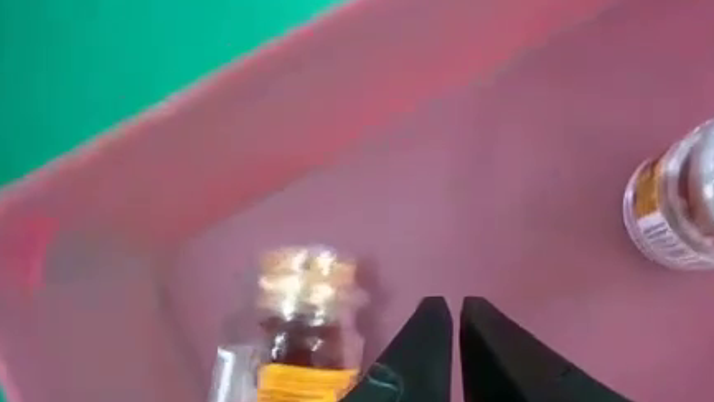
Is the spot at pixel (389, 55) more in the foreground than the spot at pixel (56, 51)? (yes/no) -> Yes
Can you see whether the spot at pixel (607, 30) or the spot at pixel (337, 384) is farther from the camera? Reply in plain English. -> I think the spot at pixel (607, 30).
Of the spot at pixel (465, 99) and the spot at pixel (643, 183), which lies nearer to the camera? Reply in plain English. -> That would be the spot at pixel (643, 183).
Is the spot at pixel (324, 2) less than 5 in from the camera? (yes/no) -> No
